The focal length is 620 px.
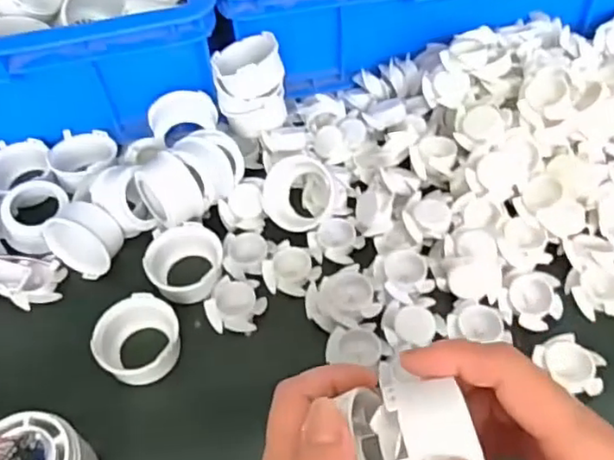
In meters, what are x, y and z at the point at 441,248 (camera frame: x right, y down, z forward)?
(0.095, 0.013, 0.440)

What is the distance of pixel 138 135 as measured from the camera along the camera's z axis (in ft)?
1.702

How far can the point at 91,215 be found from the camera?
44.3 centimetres

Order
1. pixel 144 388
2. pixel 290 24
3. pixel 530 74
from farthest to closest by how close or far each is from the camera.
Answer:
pixel 290 24
pixel 530 74
pixel 144 388

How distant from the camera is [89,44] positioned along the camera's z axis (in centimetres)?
44.3

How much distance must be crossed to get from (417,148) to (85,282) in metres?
0.266

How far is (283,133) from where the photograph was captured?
493 mm

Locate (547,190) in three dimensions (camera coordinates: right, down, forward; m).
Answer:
(0.166, -0.028, 0.430)

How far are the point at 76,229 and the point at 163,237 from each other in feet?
0.199

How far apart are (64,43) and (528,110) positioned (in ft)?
1.100

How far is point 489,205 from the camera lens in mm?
452

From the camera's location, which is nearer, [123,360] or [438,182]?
[123,360]

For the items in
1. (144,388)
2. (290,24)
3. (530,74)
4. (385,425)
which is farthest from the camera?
(290,24)

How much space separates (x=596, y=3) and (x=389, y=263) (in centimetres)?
30.5

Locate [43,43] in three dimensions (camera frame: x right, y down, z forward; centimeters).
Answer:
(-18.8, -13.4, 43.3)

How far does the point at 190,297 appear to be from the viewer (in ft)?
1.412

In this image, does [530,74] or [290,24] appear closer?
[530,74]

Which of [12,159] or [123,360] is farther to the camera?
[12,159]

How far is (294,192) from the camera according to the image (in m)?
0.487

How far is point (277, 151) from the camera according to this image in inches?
19.21

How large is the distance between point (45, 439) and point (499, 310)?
28.6 centimetres

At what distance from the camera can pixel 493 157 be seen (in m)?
0.436

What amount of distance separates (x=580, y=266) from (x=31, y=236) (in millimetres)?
393
